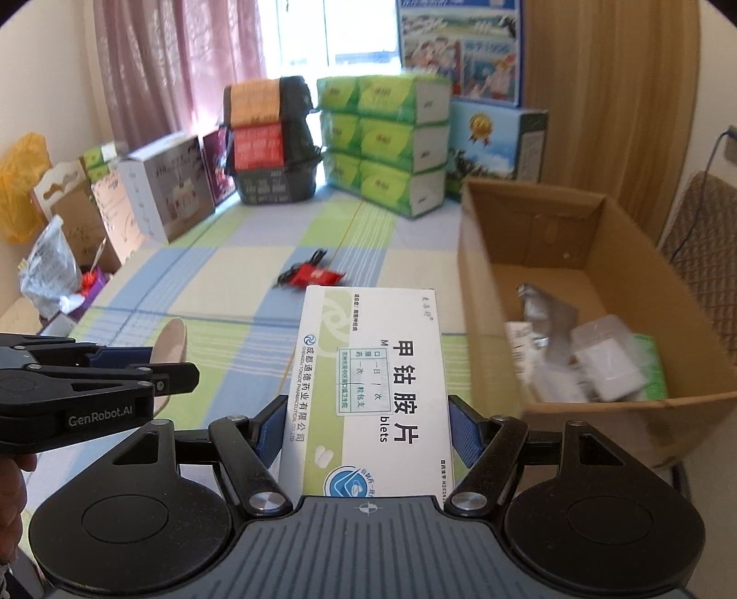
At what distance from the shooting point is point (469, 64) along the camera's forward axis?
45.3 centimetres

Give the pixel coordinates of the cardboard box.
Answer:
[479, 285]

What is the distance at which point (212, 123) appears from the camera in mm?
1342

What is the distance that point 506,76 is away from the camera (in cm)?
43.8

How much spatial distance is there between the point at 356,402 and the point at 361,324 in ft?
0.122

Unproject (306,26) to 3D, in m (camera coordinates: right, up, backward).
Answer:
(-0.285, 1.363, -1.158)

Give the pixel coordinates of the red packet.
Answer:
(315, 275)

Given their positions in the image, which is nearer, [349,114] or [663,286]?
[663,286]

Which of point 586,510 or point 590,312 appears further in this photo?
point 590,312

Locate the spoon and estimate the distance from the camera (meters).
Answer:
(170, 341), 0.202 meters

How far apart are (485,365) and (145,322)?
1.457ft

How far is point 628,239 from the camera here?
0.324 m

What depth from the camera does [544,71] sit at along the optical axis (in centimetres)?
48.8

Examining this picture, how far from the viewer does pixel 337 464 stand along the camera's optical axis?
0.380ft

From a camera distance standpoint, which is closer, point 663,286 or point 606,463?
point 606,463

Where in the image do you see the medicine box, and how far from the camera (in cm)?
(373, 377), 13.8 cm

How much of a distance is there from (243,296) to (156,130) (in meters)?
1.640

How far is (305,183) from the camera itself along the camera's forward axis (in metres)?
0.633

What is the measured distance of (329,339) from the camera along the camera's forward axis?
14.8cm

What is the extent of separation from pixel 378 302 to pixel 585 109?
0.730m

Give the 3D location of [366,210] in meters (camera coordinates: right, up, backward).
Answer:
(-0.001, 0.201, -0.616)
